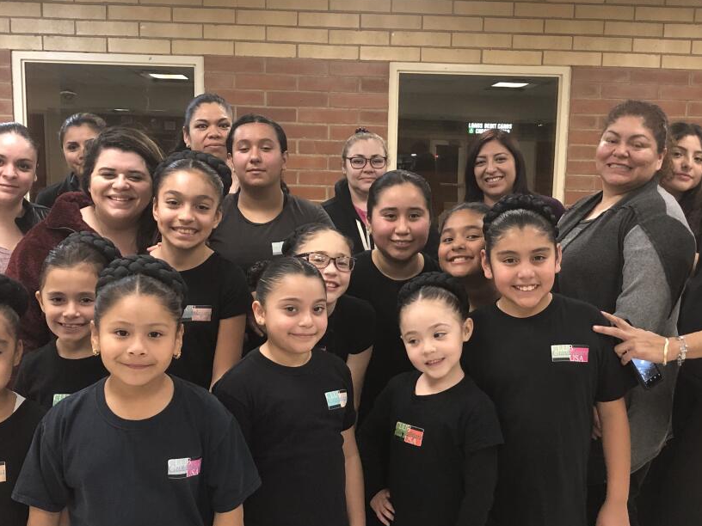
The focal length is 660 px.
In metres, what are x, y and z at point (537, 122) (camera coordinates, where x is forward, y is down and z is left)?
(4.93, -1.04, -1.38)

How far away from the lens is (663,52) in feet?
15.8

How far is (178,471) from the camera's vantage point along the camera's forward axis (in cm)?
129

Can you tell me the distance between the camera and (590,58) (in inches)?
189

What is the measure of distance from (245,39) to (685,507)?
4.11 meters

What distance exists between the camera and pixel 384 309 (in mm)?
1903

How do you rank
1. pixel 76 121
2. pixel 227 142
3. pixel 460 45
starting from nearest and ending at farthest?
pixel 227 142, pixel 76 121, pixel 460 45

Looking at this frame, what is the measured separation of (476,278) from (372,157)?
46.3 inches

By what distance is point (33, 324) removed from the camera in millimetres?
1649

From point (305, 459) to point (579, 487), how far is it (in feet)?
2.17

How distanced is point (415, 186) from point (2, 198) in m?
1.21

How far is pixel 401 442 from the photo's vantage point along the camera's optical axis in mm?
1568

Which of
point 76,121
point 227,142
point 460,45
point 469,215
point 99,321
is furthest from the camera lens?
point 460,45

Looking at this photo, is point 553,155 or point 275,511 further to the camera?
point 553,155

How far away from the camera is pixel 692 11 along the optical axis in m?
4.78

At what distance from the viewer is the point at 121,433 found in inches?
50.4

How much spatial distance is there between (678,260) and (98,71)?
14.2ft

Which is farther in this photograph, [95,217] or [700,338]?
[95,217]

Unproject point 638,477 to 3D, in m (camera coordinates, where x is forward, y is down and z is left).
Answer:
(1.80, 0.60, -0.80)

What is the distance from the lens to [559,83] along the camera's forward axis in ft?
15.9

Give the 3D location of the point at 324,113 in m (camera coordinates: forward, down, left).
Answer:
(4.83, -1.07, 0.19)

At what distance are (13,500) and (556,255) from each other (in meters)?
1.30

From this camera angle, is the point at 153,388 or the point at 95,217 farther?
the point at 95,217
